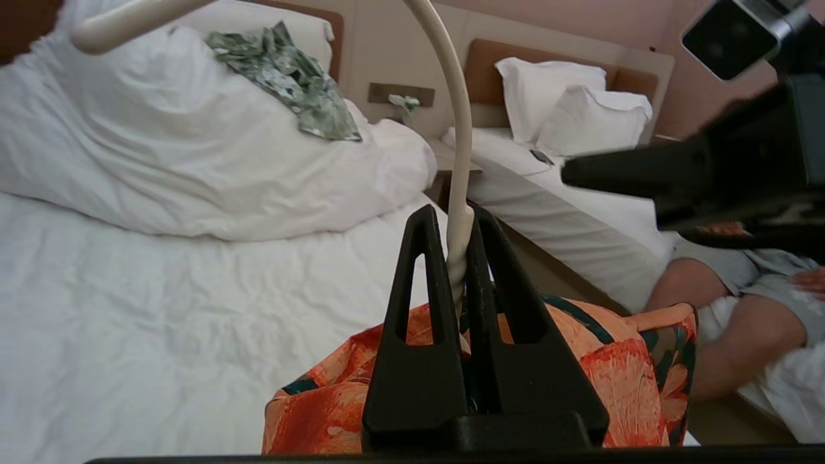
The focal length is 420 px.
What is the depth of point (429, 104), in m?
2.041
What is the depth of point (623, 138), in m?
2.142
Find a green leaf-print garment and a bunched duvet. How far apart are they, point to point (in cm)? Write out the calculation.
Green leaf-print garment: at (290, 77), depth ≈ 92.0 cm
Bunched duvet: at (194, 162), depth ≈ 83.3 cm
Gap in the image plane ≈ 26.2 cm
Depth gap = 92.0 − 83.3 = 8.7 cm
Total distance = √(gap in the image plane² + depth gap²) = √(26.2² + 8.7²) = 27.6 cm
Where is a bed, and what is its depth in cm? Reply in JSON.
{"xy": [129, 309], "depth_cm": 66.5}
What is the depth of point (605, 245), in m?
1.422
